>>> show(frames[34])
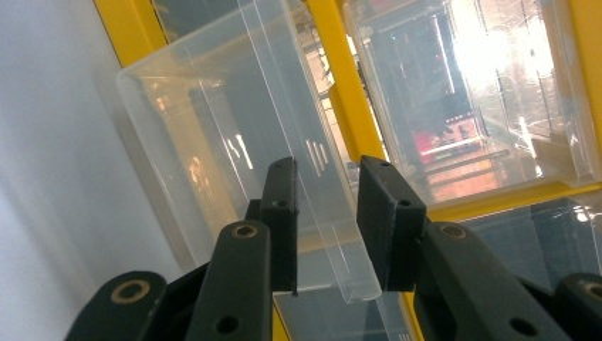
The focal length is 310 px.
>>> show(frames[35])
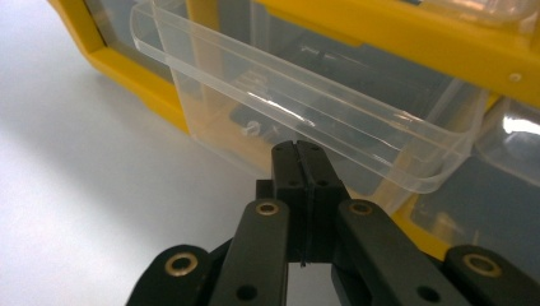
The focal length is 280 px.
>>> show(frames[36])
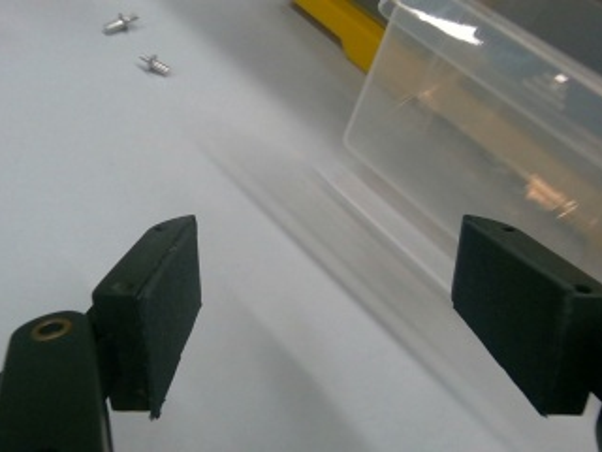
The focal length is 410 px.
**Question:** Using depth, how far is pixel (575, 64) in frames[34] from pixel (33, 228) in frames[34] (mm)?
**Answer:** Looks like 219mm.

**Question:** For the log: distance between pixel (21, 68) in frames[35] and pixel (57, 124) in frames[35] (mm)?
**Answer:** About 88mm apart.

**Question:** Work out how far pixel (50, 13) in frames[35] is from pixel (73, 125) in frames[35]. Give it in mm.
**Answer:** That's roughly 184mm.

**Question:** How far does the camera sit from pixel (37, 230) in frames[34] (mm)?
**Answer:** I'd estimate 114mm.

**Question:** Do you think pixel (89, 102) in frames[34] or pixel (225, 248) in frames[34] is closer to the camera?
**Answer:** Looks like pixel (225, 248) in frames[34].

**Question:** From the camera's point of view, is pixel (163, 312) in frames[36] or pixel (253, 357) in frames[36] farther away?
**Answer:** Pixel (253, 357) in frames[36] sits farther back.

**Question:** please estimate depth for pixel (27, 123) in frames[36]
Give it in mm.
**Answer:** Roughly 184mm from the viewpoint.

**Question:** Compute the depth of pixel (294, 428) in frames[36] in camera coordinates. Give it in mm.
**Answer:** The depth is 140mm.

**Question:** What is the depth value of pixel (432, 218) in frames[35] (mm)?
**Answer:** Roughly 131mm.

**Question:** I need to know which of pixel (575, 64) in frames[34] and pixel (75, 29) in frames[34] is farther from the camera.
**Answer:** Pixel (75, 29) in frames[34].

